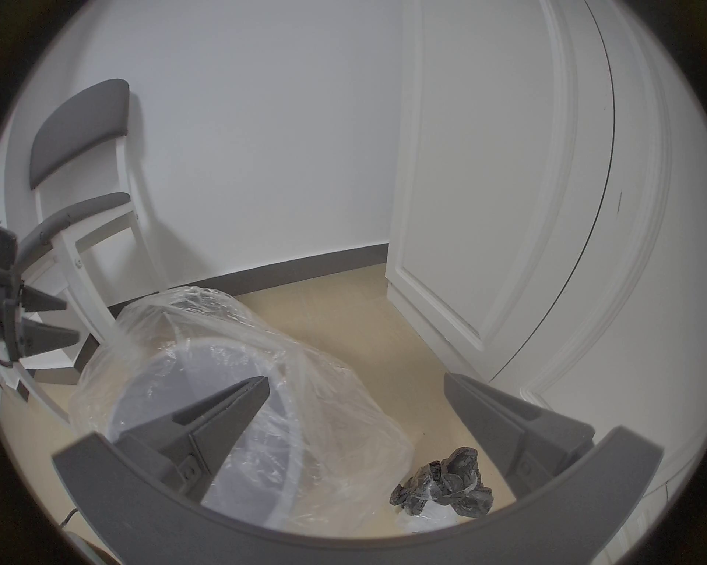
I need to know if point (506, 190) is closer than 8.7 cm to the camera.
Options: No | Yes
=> No
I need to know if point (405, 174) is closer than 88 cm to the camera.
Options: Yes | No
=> Yes
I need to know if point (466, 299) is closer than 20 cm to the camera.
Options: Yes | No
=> No
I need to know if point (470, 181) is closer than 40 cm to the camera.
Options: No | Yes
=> Yes
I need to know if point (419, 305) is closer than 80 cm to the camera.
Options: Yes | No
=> Yes
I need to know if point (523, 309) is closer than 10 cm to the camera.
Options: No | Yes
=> No
